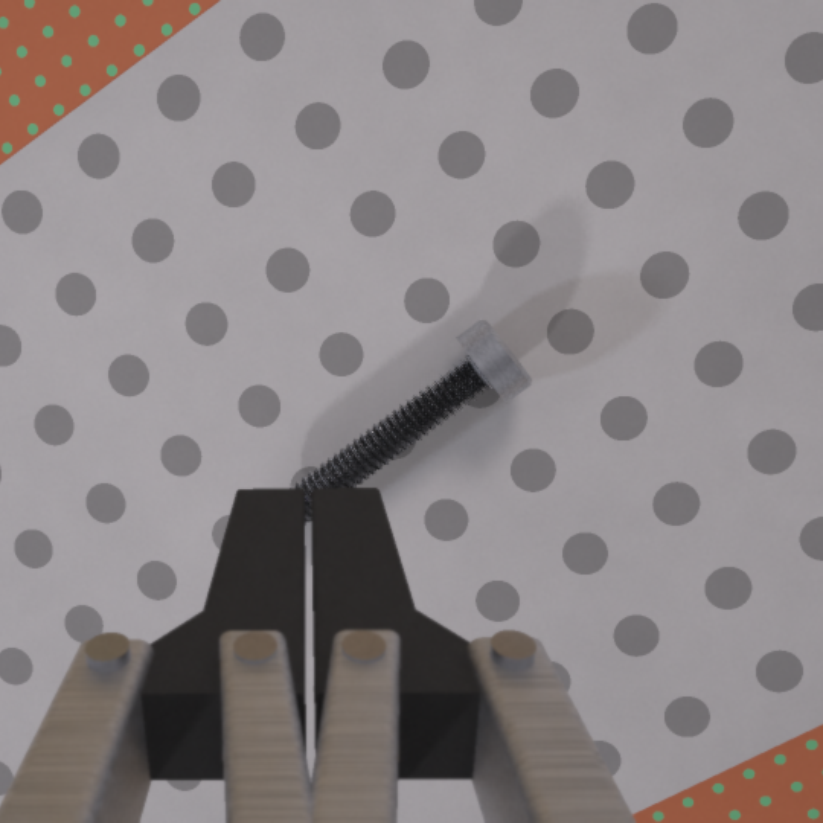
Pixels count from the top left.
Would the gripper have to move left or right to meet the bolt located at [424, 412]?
Right for the bolt located at [424, 412].
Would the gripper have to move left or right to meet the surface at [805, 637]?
Right for the surface at [805, 637].
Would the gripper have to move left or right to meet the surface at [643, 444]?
Right for the surface at [643, 444].
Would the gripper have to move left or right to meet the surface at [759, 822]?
Right for the surface at [759, 822].
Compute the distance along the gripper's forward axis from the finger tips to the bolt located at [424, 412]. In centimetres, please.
7.6 centimetres.
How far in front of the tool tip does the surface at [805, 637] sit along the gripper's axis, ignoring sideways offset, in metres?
About 0.064 metres.
